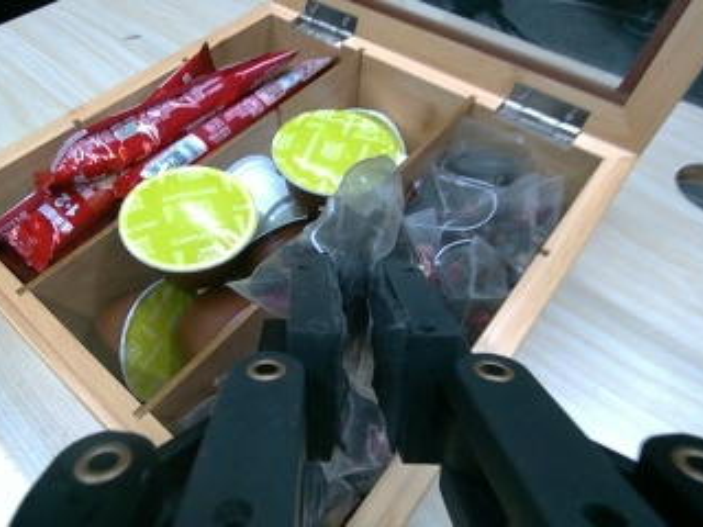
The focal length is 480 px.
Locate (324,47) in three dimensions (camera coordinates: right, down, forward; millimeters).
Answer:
(-17, -128, 282)

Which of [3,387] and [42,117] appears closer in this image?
[3,387]

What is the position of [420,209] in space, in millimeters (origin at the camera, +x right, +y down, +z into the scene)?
(30, -24, 215)

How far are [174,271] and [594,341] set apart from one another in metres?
0.209

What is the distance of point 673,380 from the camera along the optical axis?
0.243 metres

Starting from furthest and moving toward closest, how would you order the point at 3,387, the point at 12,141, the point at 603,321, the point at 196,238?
the point at 12,141, the point at 603,321, the point at 3,387, the point at 196,238

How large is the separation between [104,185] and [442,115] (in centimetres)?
17.7

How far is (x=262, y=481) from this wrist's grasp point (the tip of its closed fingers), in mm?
64

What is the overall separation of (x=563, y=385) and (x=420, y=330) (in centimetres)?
18.9

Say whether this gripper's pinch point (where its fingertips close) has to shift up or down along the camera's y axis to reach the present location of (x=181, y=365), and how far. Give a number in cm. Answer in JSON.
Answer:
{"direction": "down", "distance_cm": 3.6}

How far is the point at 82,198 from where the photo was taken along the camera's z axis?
0.688 feet

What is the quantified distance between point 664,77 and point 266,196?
0.593 feet

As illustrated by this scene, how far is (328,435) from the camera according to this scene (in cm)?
8.1

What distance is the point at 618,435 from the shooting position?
0.738ft

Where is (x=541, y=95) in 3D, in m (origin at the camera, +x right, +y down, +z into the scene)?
(0.092, -0.082, 0.240)

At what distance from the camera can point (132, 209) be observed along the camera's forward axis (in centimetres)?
17.8

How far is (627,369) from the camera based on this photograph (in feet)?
0.803

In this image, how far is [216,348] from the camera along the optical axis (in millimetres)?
159

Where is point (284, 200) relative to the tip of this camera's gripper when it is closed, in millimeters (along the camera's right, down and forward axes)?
(-31, -38, 113)

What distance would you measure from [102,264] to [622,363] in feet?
0.815

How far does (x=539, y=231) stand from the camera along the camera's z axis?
225 mm

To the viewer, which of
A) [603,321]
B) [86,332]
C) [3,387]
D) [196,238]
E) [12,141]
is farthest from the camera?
[12,141]

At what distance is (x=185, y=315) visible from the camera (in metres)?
0.195

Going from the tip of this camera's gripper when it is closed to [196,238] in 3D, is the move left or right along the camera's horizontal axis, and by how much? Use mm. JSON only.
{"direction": "left", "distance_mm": 57}

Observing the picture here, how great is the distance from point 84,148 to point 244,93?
0.279 ft

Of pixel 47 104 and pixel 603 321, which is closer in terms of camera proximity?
pixel 603 321

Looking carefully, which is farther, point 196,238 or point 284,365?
point 196,238
